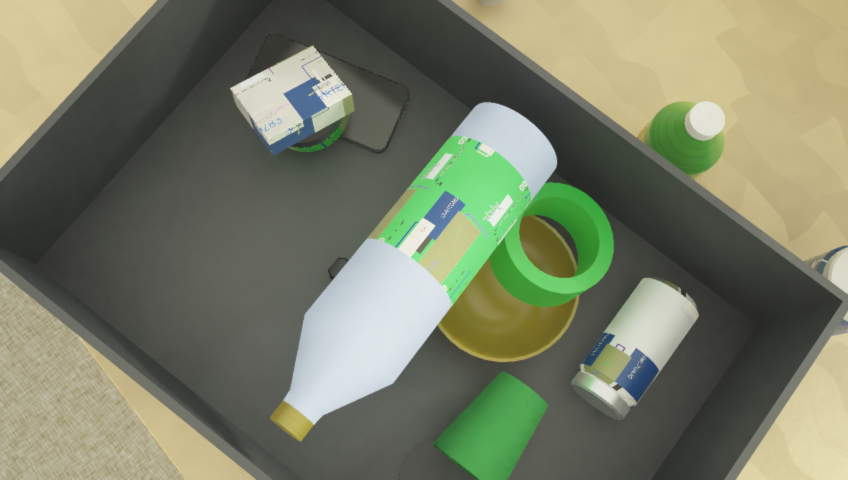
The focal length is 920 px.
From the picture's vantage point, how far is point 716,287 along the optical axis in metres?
0.893

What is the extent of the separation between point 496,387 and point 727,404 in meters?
0.207

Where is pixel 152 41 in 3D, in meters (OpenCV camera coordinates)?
(-0.231, -0.169, 0.781)

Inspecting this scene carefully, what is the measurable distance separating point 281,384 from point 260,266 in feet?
0.377

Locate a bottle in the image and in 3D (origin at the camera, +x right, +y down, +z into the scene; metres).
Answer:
(415, 264), at (-0.007, 0.019, 0.706)

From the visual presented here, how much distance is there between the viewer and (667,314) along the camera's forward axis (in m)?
0.837

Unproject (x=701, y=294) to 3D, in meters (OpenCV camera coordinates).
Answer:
(0.274, 0.054, 0.906)

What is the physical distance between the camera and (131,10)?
0.935 m

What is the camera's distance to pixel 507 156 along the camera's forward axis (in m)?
0.743

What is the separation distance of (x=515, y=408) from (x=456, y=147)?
0.772 feet

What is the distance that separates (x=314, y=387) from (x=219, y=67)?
1.276 ft

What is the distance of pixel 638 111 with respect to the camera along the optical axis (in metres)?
0.945

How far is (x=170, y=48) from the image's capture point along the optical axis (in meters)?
0.818

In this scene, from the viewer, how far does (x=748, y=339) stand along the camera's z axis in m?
0.896

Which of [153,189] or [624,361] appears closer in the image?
[624,361]

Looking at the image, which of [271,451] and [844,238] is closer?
[271,451]

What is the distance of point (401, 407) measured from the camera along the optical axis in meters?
0.867

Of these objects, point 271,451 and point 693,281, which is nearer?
point 271,451
